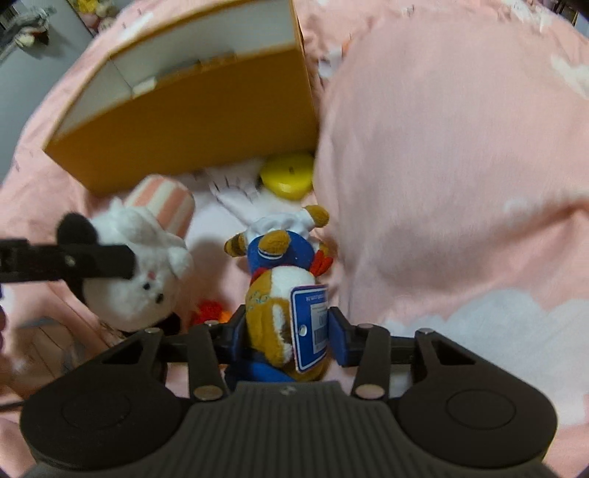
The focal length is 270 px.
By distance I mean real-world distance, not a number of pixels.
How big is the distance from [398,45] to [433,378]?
0.734 feet

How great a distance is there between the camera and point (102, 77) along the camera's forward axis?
0.915ft

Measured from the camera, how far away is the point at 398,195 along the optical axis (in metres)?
0.133

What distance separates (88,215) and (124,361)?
30.7 cm

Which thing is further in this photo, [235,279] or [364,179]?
[235,279]

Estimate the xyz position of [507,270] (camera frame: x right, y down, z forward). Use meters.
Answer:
(0.096, 0.009, 0.094)

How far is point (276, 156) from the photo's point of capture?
26.3 centimetres

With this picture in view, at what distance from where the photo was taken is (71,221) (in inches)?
4.74

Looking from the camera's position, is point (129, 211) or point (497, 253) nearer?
point (497, 253)

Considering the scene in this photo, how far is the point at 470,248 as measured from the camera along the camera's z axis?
0.104 metres

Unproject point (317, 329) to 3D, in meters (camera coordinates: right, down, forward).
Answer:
(0.013, 0.036, 0.120)

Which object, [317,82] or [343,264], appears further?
[317,82]

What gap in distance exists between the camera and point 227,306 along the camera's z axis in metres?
0.227

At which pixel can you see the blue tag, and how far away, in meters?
[311, 327], 0.117 meters

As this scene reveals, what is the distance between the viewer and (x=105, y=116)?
18.4cm

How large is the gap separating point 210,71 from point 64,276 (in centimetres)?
16.4

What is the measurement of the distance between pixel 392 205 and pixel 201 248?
0.589ft

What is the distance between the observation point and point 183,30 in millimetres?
274
